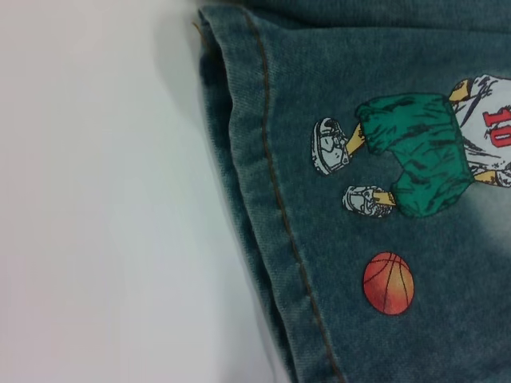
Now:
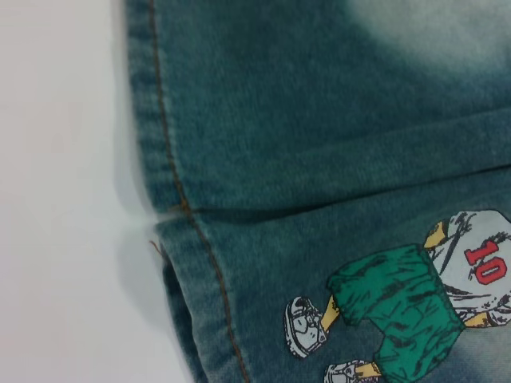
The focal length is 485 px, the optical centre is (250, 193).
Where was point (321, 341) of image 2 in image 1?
[344, 163]
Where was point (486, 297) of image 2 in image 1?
[497, 158]
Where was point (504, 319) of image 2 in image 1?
[508, 182]
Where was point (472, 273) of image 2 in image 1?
[487, 133]
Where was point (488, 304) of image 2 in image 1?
[497, 165]
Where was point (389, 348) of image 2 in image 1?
[406, 182]
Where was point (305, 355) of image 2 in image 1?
[327, 172]
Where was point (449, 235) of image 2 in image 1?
[472, 95]
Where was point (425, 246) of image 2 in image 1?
[450, 98]
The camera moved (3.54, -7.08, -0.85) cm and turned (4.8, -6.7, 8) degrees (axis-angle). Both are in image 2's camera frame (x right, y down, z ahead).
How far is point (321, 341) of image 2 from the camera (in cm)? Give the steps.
Match in image 1: (344, 163)
Lens distortion: small
Without the rotation = (344, 163) rotated by (-4.8, 6.7, -8) degrees = (402, 186)
Parallax in y = 186 − 341 = -155 px
Pixels from centre = 186 − 193 = -7 px
Depth = (focal length × move down − pixels from centre × move ahead) ÷ parallax = (485 × (-7.08) − (-7) × (-0.85)) ÷ (-155) = (-3433.8 − 5.95) ÷ (-155) = -3439.75 ÷ (-155) = 22.2 cm
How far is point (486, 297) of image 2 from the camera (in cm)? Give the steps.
Match in image 1: (497, 158)
Lens distortion: small
Without the rotation = (497, 158) rotated by (-4.8, 6.7, -8) degrees = (566, 157)
Parallax in y = 157 − 297 = -140 px
Pixels from centre = 157 − 193 = -36 px
Depth = (focal length × move down − pixels from centre × move ahead) ÷ parallax = (485 × (-7.08) − (-36) × (-0.85)) ÷ (-140) = (-3433.8 − 30.6) ÷ (-140) = -3464.4 ÷ (-140) = 24.7 cm
